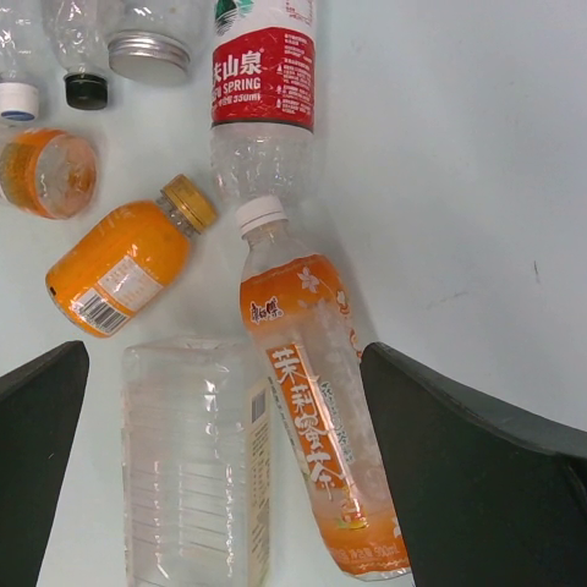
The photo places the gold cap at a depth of 30.8 cm.
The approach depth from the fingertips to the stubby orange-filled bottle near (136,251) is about 13.0 cm.
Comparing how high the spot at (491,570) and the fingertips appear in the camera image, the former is lower.
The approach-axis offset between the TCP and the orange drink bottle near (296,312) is 7.5 cm.
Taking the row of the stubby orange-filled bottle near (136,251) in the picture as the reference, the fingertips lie below it.
